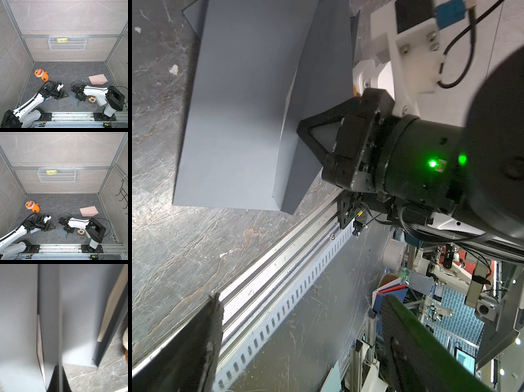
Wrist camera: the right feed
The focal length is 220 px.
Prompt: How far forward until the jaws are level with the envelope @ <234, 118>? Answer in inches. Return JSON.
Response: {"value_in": 5.9}

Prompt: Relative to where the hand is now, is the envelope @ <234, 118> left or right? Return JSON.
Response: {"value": "left"}

